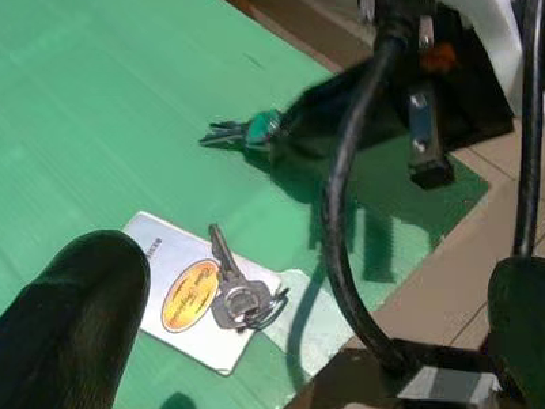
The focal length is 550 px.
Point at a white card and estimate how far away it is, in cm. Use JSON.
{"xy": [193, 291], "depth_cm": 25.0}
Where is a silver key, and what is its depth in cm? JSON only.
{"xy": [229, 283], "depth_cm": 25.1}
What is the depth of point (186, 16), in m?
0.349
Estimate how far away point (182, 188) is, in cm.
28.3
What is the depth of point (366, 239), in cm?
26.9
